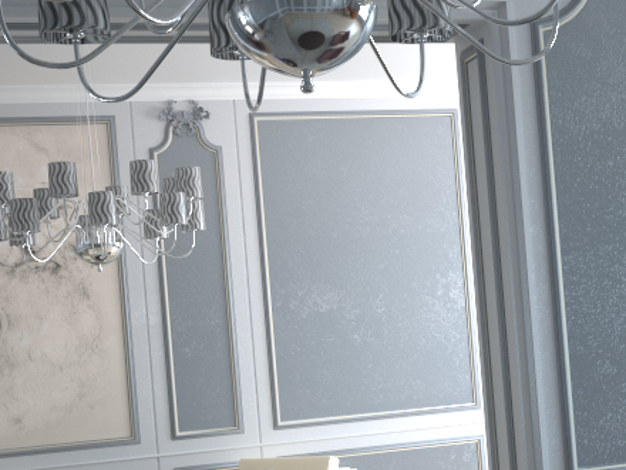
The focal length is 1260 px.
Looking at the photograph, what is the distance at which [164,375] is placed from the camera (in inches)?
283

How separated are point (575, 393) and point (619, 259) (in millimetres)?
450

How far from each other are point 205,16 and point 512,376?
4.64ft

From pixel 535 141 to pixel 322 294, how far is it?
366 centimetres

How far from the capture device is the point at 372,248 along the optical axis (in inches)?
297

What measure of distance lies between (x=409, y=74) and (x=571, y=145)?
3.60m

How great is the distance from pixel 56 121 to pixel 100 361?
1342mm

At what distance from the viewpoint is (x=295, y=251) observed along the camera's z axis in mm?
7433

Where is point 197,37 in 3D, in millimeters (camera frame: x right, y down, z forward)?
(-346, -592, 3911)

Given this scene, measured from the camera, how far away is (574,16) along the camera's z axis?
3964 millimetres

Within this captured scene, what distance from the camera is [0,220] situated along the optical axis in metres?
5.68

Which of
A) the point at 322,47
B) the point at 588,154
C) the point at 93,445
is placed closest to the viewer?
the point at 322,47

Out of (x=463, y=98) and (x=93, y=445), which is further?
(x=93, y=445)

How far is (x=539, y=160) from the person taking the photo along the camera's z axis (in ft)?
12.8

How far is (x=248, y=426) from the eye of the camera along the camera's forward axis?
7266 mm

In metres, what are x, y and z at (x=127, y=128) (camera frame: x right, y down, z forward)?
(-1.04, -0.59, 7.27)

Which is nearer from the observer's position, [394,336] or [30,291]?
[30,291]

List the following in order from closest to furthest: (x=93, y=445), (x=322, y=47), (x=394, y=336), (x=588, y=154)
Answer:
(x=322, y=47)
(x=588, y=154)
(x=93, y=445)
(x=394, y=336)

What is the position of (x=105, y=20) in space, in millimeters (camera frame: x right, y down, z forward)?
(-345, -357, 2188)

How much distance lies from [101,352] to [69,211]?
31.5 inches

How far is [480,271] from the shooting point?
4.07 meters

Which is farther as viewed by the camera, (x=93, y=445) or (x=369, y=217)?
(x=369, y=217)

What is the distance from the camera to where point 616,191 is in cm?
395
